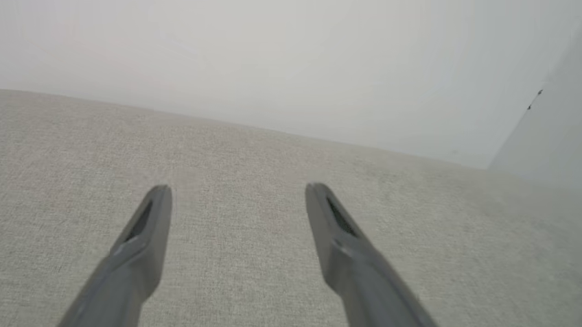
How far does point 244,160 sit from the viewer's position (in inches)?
14.85

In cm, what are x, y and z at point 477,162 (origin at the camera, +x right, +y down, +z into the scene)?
(42.1, -0.6, 83.7)

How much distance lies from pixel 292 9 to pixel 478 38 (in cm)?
35.9

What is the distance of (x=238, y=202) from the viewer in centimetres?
31.0

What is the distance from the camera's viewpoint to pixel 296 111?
0.670 meters

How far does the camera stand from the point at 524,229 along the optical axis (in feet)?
1.402

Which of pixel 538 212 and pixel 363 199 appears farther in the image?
pixel 538 212

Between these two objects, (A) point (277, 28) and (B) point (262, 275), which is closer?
(B) point (262, 275)

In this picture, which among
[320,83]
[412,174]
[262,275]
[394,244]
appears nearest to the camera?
[262,275]

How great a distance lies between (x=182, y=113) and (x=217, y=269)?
441 millimetres

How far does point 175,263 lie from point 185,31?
43.5cm

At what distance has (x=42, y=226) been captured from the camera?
22.8 cm

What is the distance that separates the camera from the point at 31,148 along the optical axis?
0.297 meters

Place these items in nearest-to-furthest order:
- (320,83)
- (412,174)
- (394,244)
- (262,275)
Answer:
(262,275) → (394,244) → (412,174) → (320,83)

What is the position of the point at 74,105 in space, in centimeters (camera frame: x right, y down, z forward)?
(-27.8, -7.4, 39.6)

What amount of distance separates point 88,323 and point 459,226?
1.281 ft

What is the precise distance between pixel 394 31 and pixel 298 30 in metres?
0.174

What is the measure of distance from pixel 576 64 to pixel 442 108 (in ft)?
0.927

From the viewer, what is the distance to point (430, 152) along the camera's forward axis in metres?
0.794

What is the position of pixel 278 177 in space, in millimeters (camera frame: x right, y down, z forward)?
(-14, 14, 365)

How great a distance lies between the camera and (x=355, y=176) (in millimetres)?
417

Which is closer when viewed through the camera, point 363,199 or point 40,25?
point 363,199

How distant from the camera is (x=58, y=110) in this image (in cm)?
37.3
